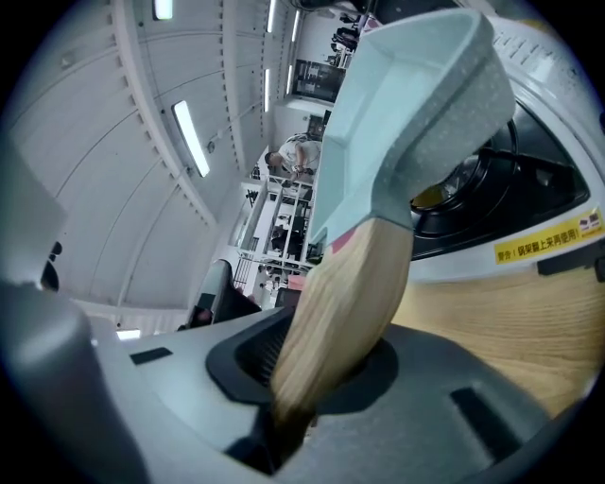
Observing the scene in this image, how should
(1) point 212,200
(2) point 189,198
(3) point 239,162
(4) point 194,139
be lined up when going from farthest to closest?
(3) point 239,162
(1) point 212,200
(2) point 189,198
(4) point 194,139

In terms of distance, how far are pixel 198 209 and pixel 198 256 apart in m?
1.099

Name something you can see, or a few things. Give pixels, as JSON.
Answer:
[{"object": "pan", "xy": [417, 95]}, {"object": "stove", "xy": [529, 179]}]

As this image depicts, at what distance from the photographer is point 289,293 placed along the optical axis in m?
1.572

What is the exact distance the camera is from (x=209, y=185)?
8.723 feet

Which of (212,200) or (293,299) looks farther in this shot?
(212,200)

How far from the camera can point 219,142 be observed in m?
2.488

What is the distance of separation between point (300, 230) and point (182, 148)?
290.0 cm

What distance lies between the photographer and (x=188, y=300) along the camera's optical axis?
2.456 metres

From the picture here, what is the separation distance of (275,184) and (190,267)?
9.488 feet

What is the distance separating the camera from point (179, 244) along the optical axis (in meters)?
2.116

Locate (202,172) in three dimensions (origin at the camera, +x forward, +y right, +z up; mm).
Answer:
(1866, -1598, 1047)

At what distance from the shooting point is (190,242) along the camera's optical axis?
8.033 feet

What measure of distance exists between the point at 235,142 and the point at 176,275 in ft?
11.051

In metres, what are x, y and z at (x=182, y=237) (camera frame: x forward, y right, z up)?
(2.195, -2.249, 0.018)

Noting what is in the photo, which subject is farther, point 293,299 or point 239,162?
point 239,162

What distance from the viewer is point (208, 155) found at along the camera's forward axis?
2300mm

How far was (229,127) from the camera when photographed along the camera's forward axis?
8.551 feet
